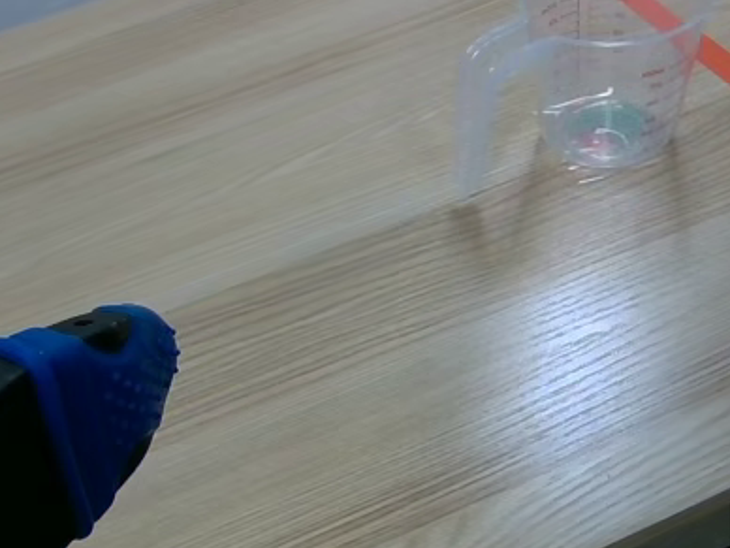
> Who's farther from the camera here, the point at <586, 411> or the point at <629, 260>?
The point at <629, 260>
> Who's farther from the camera here, the point at <337, 215> or the point at <204, 531>?
The point at <337, 215>
> Who's farther from the camera here, the point at <601, 535> or the point at <597, 311>?
The point at <597, 311>
> Distance of the point at <437, 370> from the lens?
337 mm
